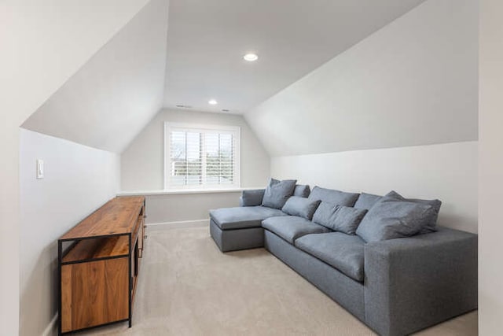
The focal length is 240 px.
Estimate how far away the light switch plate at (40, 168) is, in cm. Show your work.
Opposite edges: (40, 159), (40, 179)
Real size ≈ 13.3 cm
Size in pixels = 179 - 159 = 20 px
Depth = focal length × real size / size in pixels = 240 × 13.3 / 20 = 159.6 cm
